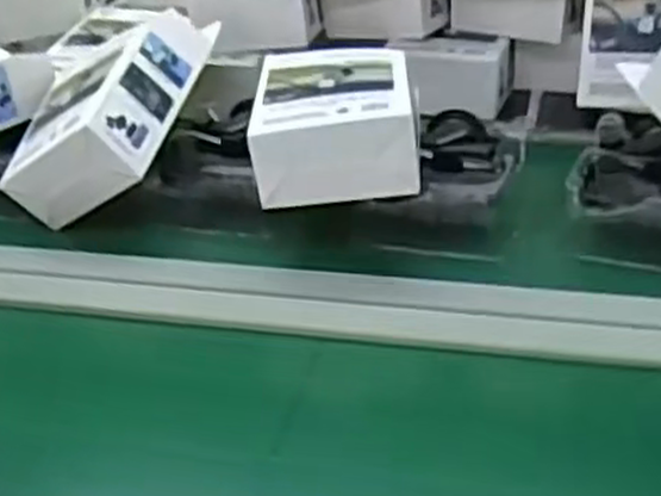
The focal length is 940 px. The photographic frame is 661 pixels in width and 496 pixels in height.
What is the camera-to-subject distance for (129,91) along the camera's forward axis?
2.843 feet

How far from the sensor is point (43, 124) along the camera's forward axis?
878 mm

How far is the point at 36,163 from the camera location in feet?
2.799

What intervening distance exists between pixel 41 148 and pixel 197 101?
0.214 m

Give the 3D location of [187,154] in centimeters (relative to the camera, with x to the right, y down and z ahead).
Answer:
(-14.4, -9.4, 94.5)

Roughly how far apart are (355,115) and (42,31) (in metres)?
0.662

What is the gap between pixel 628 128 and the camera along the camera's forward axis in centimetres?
90.2

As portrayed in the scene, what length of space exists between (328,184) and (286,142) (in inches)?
1.91

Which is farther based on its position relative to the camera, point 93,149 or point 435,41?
point 435,41

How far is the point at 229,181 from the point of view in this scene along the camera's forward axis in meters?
0.874

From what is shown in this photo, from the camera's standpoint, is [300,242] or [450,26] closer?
[300,242]

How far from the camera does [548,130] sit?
1.036 meters

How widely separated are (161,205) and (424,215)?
10.31 inches

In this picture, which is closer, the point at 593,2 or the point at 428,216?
the point at 428,216

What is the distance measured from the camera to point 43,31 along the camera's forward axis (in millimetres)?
1245

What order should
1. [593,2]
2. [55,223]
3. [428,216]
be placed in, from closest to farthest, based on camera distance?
[428,216], [55,223], [593,2]

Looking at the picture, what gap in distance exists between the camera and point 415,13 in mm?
1073

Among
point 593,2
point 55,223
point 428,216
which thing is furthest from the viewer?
point 593,2

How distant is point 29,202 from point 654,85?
0.570m

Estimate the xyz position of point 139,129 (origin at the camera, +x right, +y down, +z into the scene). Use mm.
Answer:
(-173, -107, 851)

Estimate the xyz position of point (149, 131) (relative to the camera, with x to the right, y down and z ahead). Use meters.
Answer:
(-0.166, -0.106, 0.861)

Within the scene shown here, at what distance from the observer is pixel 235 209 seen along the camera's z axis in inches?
35.71

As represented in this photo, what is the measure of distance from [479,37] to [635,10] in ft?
0.600
